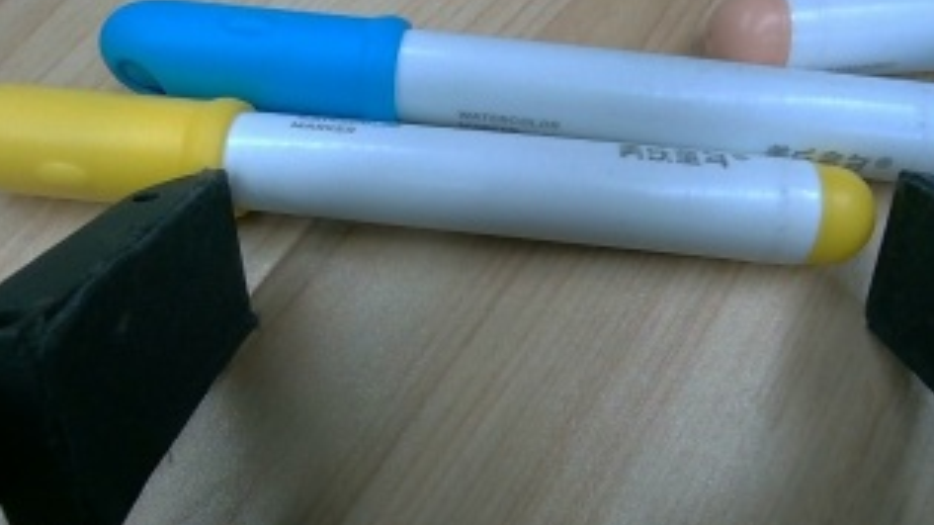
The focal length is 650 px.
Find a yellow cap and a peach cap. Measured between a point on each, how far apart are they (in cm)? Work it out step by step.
Yellow cap: at (87, 137), depth ~ 8.8 cm
Peach cap: at (751, 28), depth ~ 9.9 cm
Offset in the image plane ~ 9.7 cm
Depth offset = 9.9 - 8.8 = 1.1 cm
Straight-line distance = sqrt(offset in the image plane**2 + depth offset**2) = sqrt(9.7**2 + 1.1**2) = 9.8 cm
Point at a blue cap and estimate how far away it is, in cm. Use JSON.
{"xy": [345, 66], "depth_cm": 9.3}
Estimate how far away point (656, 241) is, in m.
0.090
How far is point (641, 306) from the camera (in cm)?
9.5
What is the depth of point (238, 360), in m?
0.092
